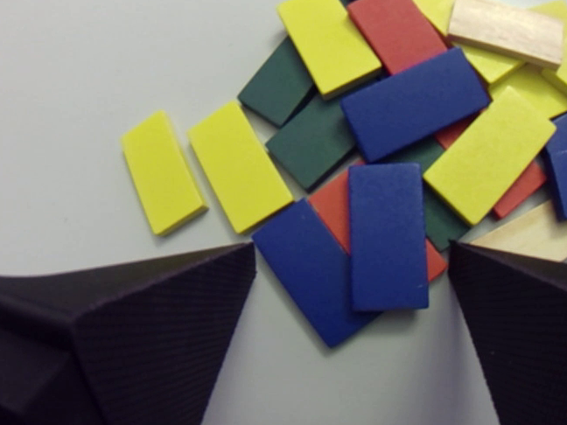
Pixel (490,81) and pixel (241,125): which is further from the camera?
Answer:
Pixel (241,125)
Which would the camera see as farther away: pixel (168,403) or pixel (239,324)?
Answer:
Pixel (239,324)
Tell me the distance from the viewpoint to pixel (386,90).
Answer:
Approx. 0.112 meters
Guess how far the blue brick seen at (387,234) is from the lens.
Answer:
Approx. 0.109 meters
Is the separation between pixel (464,208) and the camera under 0.2 meters?
Answer:
Yes
How far is it from the blue brick seen at (387,234) over to pixel (490,81)?
Answer:
Approx. 0.058 meters
